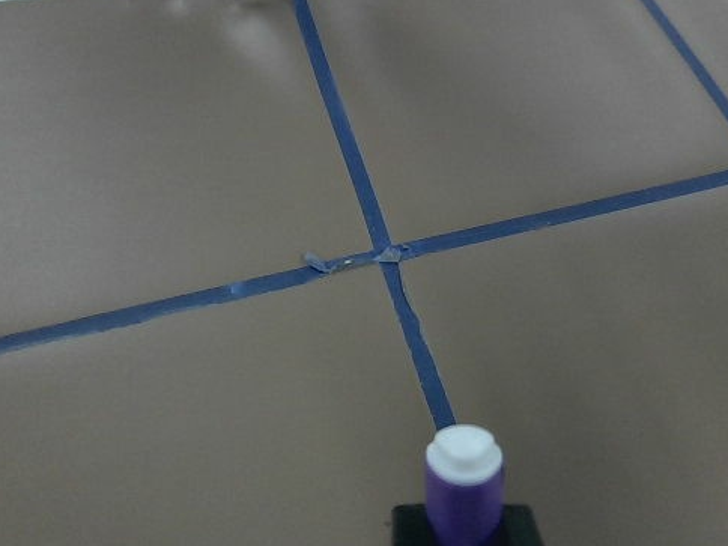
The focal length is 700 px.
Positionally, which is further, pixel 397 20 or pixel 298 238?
pixel 397 20

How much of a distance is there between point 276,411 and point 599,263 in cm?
18.8

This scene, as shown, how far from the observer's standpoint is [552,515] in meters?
0.302

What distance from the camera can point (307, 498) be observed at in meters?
0.302

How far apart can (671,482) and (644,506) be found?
0.019 metres

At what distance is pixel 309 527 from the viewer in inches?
11.64

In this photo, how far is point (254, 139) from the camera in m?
0.403

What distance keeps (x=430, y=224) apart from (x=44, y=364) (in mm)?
202

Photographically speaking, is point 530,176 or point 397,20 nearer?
point 530,176

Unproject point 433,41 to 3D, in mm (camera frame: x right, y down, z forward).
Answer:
(45, -148, 451)

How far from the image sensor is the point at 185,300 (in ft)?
1.146

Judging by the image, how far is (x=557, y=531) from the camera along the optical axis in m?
0.298

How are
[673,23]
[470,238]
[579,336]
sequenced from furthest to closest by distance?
[673,23], [470,238], [579,336]

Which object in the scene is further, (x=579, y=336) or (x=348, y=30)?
(x=348, y=30)

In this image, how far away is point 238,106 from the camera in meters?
0.415

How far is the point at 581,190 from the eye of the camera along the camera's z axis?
0.396 metres

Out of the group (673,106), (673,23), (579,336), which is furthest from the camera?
(673,23)

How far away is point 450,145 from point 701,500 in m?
0.230

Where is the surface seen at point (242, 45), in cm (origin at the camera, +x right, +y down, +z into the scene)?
(-7.4, -13.9, 44.0)

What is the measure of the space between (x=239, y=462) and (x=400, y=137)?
0.206 m

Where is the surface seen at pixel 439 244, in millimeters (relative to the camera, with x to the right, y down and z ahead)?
(41, -15, 373)

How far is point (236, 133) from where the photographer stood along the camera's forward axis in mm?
405

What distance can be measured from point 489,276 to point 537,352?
48 mm
